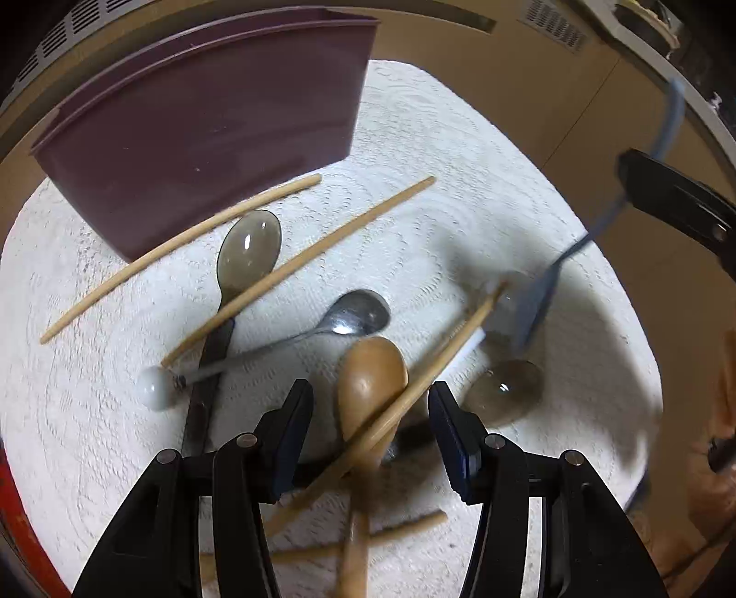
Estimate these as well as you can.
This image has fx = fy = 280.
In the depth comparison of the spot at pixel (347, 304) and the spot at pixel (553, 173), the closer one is the spot at pixel (347, 304).
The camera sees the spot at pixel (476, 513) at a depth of 11.3 cm.
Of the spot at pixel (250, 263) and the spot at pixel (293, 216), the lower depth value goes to the spot at pixel (250, 263).
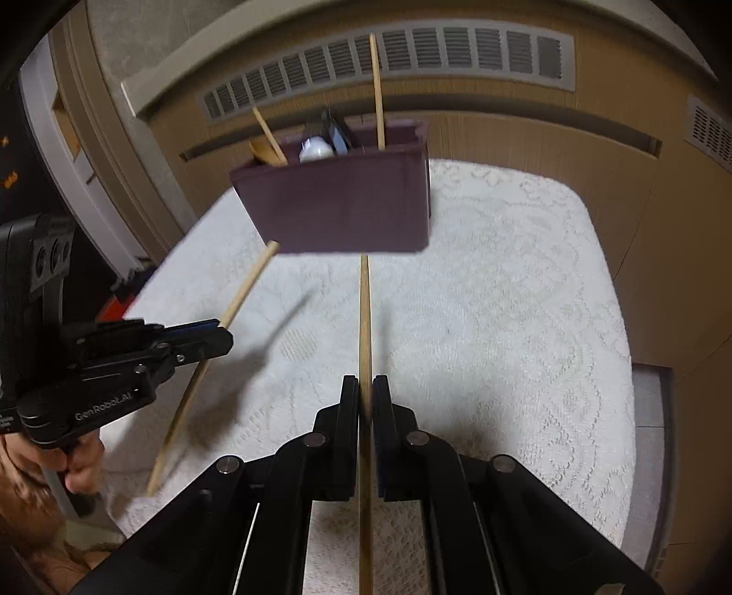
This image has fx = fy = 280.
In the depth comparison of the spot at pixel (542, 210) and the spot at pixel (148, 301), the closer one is the spot at pixel (542, 210).
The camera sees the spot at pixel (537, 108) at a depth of 23.3 cm.
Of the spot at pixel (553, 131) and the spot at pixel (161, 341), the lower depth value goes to the spot at pixel (161, 341).
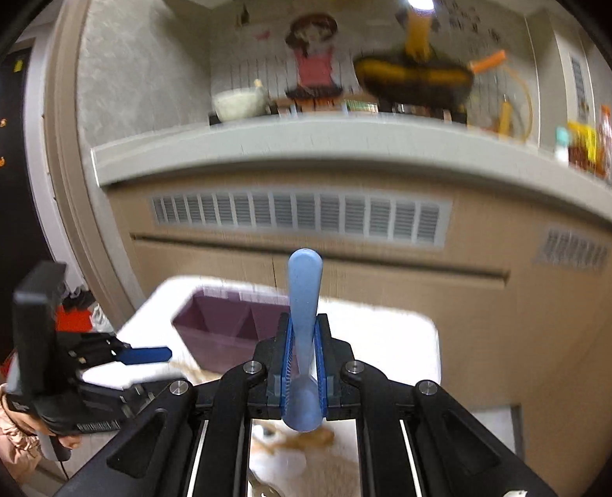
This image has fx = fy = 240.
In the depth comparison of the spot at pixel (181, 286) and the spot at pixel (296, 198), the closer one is the spot at pixel (296, 198).
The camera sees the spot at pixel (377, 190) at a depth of 32.5 cm.
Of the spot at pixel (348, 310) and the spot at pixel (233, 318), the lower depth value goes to the spot at pixel (233, 318).
